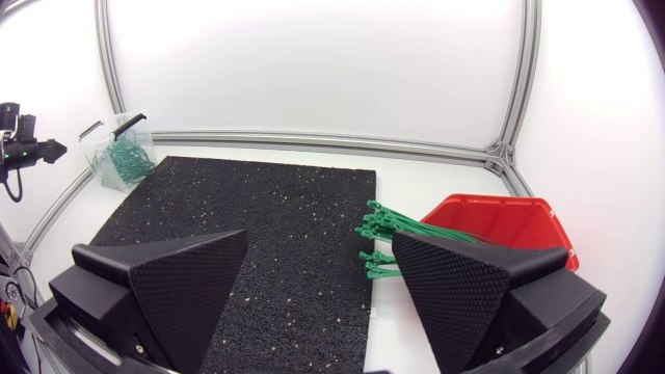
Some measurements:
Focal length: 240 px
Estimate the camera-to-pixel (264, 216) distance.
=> around 16.3 in
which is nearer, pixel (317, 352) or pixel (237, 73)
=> pixel (317, 352)
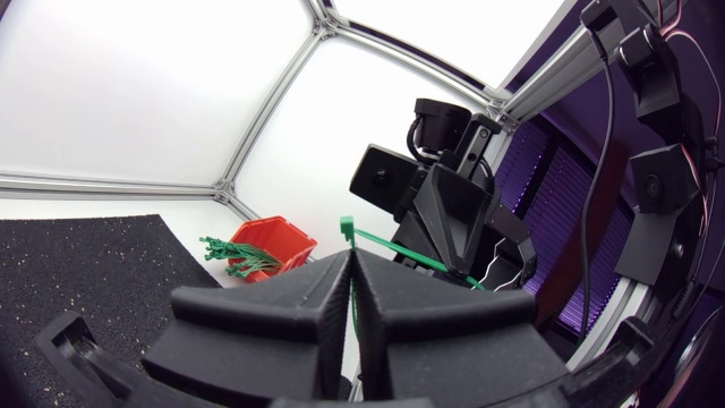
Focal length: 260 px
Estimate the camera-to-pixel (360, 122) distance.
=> around 32.1 in
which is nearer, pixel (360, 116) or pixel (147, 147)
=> pixel (147, 147)
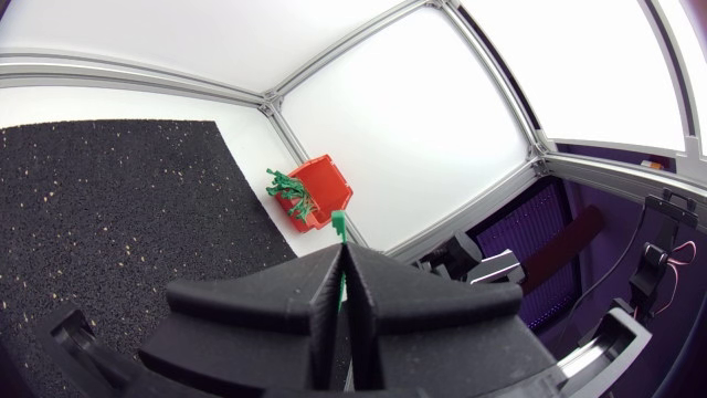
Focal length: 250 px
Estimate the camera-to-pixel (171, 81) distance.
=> around 15.3 in
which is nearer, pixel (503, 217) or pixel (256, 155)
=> pixel (256, 155)
